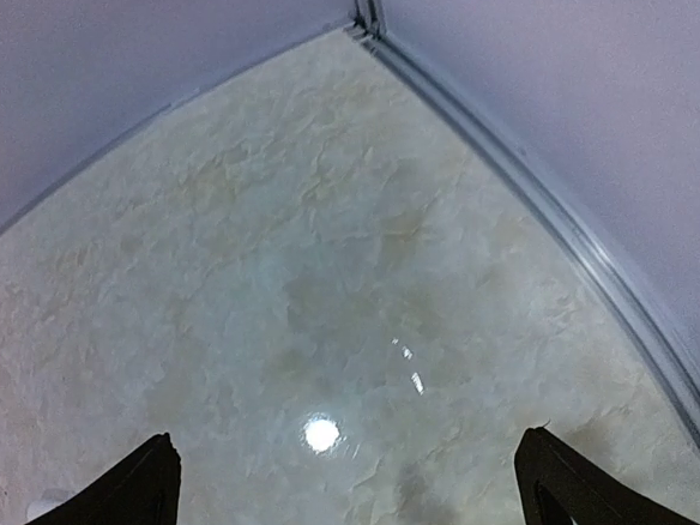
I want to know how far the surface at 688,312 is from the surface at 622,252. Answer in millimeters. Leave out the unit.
74
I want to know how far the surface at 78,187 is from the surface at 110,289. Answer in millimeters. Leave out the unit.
182
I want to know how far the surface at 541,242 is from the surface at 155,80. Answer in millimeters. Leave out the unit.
467
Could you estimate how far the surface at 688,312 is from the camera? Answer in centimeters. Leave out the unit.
23.2
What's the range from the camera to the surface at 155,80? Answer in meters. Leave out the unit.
0.436
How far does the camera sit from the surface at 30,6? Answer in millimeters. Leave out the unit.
280
